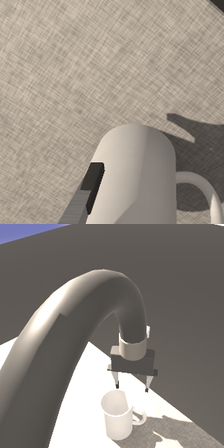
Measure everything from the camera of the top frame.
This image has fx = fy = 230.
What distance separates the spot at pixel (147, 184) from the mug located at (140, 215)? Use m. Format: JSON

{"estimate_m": 0.025}

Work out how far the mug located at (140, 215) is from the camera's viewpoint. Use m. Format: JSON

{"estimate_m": 0.149}

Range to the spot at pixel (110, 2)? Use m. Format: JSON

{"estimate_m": 0.178}

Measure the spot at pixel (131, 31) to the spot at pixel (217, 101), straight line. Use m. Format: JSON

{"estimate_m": 0.100}

